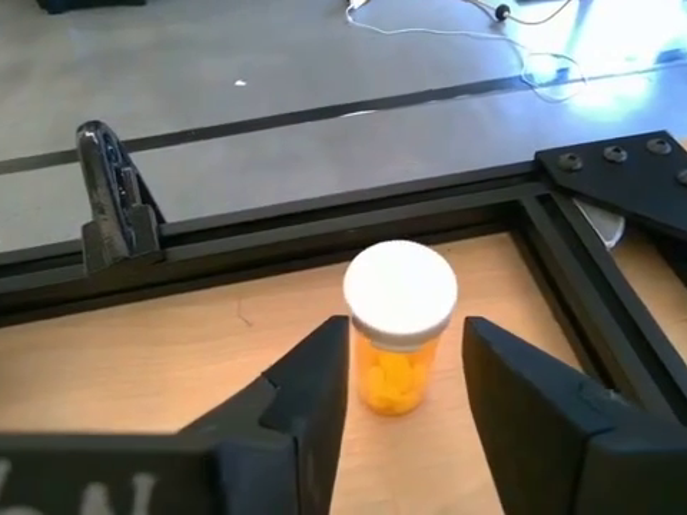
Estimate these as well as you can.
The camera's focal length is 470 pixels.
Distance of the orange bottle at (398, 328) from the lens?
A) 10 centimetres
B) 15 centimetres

A)

